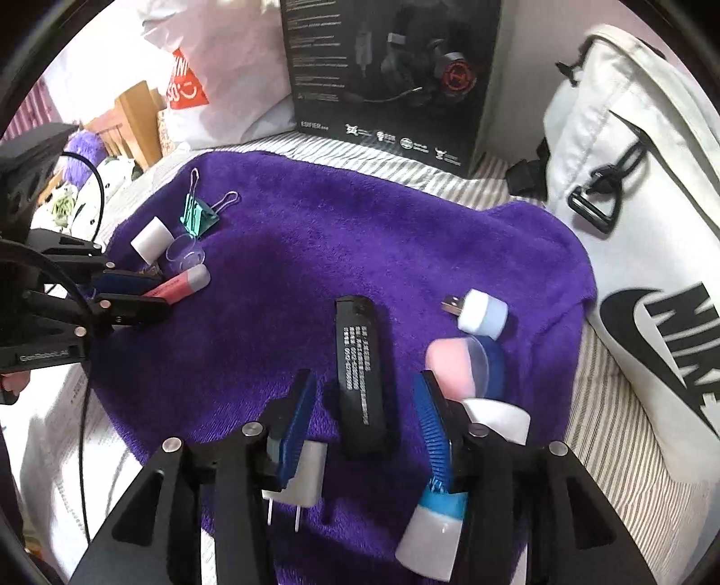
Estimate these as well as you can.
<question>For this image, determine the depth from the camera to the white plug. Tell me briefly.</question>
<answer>Close to 9.1 centimeters.</answer>
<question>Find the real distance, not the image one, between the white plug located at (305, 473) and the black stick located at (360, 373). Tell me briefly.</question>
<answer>It's about 5.2 centimeters.</answer>
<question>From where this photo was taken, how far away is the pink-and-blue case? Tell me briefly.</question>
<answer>Around 11.9 centimeters.</answer>
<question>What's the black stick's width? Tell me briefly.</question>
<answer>I'd say 2.1 centimeters.</answer>
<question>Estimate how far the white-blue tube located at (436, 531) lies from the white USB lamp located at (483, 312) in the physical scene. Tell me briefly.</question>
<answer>They're about 10.3 centimeters apart.</answer>
